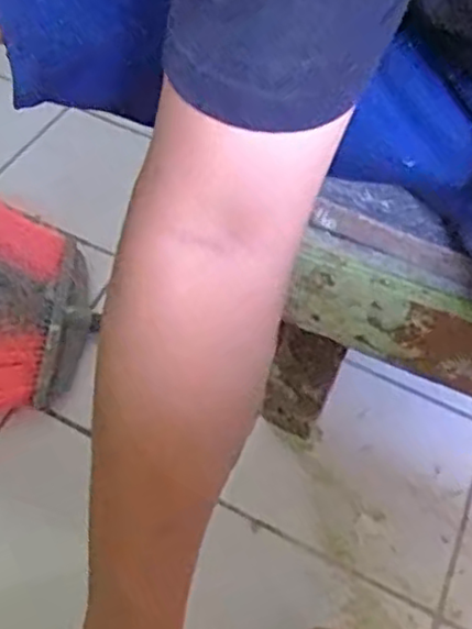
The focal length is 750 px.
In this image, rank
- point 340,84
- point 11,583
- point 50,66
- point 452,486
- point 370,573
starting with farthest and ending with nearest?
point 452,486
point 370,573
point 11,583
point 50,66
point 340,84

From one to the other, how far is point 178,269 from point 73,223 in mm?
723

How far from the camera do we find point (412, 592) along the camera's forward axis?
2.265ft

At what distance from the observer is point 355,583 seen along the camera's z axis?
0.690 meters

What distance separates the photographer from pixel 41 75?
0.468m

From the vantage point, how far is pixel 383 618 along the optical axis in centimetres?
67.0

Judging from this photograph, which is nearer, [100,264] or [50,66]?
[50,66]

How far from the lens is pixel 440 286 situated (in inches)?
20.26

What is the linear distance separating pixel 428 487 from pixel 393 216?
0.356 meters

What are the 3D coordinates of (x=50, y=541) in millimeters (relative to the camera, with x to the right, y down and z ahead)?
(-165, 200, 660)

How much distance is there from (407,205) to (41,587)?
0.431 meters

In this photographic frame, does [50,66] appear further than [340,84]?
Yes

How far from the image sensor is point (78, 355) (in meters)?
0.766

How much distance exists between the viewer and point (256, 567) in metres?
0.682

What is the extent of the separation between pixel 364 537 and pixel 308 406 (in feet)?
0.452

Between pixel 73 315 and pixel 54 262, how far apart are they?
7.3cm

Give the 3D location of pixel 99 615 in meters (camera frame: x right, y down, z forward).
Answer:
(-0.073, 0.160, 0.402)

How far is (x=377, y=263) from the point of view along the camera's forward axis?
0.523m

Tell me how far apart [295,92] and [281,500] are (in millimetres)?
521

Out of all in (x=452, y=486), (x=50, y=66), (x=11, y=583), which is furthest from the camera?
(x=452, y=486)

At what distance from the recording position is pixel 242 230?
12.66 inches

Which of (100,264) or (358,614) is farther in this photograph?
(100,264)

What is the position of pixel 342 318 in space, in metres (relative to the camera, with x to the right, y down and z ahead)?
(0.079, 0.002, 0.572)
